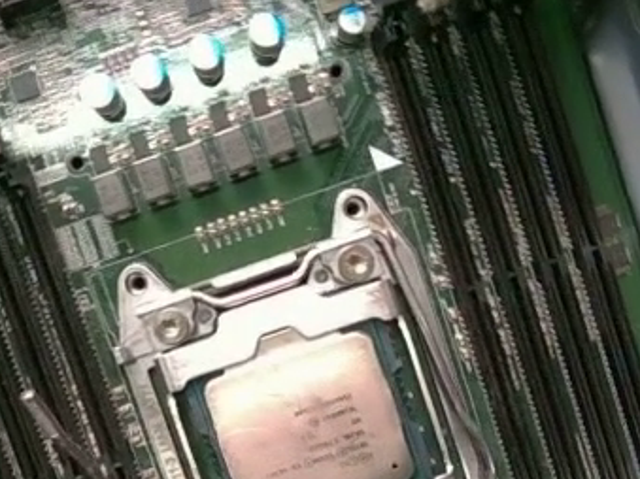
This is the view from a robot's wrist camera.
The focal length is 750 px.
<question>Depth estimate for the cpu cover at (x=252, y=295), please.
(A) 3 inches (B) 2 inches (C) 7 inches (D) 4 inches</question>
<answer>C</answer>
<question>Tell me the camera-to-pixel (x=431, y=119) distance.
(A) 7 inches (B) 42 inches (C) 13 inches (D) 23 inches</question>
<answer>A</answer>
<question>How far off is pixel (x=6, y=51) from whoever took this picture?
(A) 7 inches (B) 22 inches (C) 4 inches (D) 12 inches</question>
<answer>A</answer>
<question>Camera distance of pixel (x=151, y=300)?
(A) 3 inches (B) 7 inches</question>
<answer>B</answer>
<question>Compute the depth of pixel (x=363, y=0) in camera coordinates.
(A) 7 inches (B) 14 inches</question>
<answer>A</answer>
